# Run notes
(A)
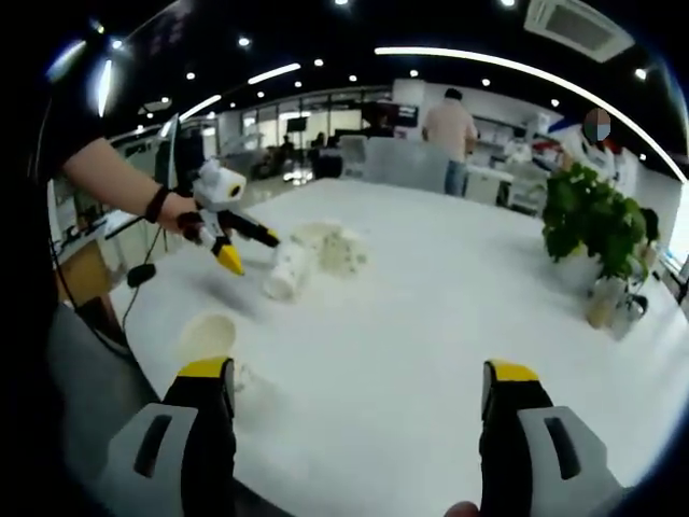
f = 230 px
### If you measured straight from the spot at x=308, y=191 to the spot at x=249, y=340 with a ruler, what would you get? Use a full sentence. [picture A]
The spot at x=308, y=191 and the spot at x=249, y=340 sit about 0.85 m from each other.

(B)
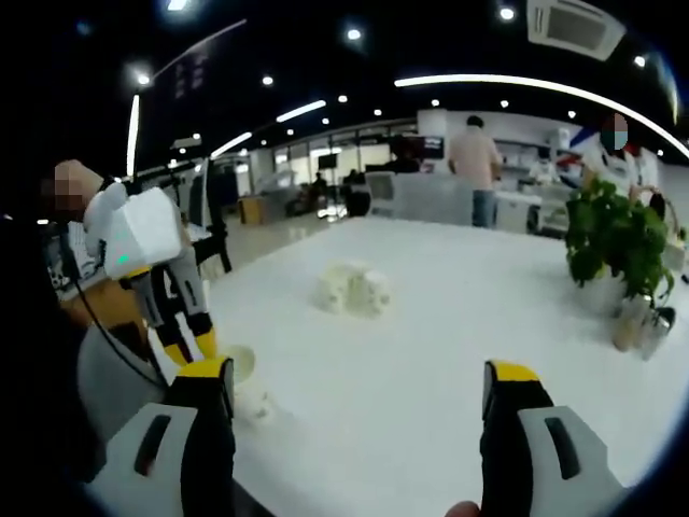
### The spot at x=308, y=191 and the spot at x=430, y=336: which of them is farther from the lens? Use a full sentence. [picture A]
Depth comparison of the spot at x=308, y=191 and the spot at x=430, y=336: the farther is the spot at x=308, y=191.

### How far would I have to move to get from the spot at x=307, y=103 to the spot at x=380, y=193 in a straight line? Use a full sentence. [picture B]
Measured point to point, the spot at x=307, y=103 and the spot at x=380, y=193 are 3.26 m apart.

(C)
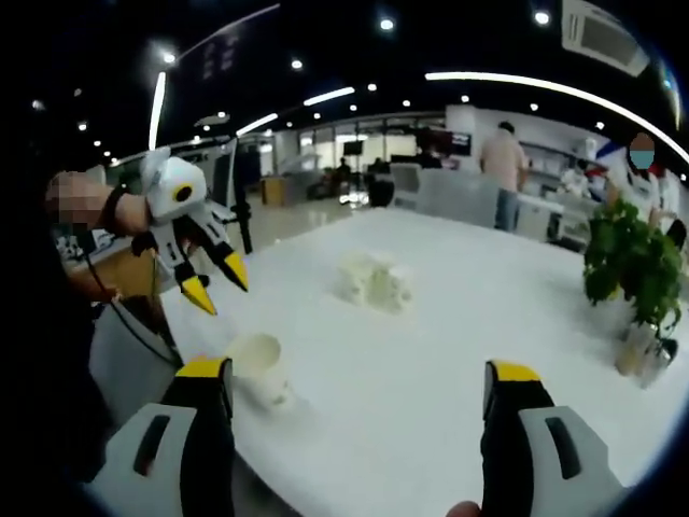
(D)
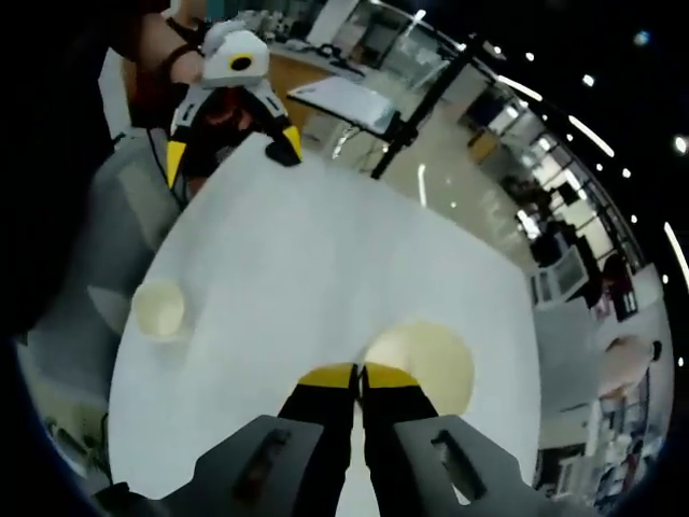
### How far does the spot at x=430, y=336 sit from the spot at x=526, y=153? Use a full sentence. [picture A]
The estimated distance from the spot at x=430, y=336 to the spot at x=526, y=153 is 4.11 m.

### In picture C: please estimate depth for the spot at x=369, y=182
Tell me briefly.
The depth at the spot at x=369, y=182 is 4.83 m.

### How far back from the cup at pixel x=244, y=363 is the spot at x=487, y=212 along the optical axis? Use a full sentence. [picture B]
Relative to the cup at pixel x=244, y=363, the spot at x=487, y=212 is further back by 1.91 m.

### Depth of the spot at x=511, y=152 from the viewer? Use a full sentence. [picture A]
The camera sees the spot at x=511, y=152 at a depth of 2.87 m.

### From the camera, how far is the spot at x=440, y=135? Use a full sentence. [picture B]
Along the camera's viewing axis, the spot at x=440, y=135 is 4.26 m out.

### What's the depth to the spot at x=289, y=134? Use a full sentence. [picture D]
Measured from the camera, the spot at x=289, y=134 is 0.24 m away.

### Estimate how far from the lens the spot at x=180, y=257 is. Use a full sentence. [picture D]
The z-distance from the camera to the spot at x=180, y=257 is 0.30 m.

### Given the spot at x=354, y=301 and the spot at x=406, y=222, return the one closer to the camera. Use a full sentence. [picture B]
Between the spot at x=354, y=301 and the spot at x=406, y=222, the lens is nearest to the spot at x=354, y=301.

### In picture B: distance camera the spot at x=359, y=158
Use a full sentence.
In camera coordinates, the spot at x=359, y=158 has a depth of 5.33 m.

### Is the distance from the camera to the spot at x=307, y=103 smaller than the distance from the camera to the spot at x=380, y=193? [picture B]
No

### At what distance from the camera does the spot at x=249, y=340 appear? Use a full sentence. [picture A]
The camera is separated from the spot at x=249, y=340 by 0.29 m.

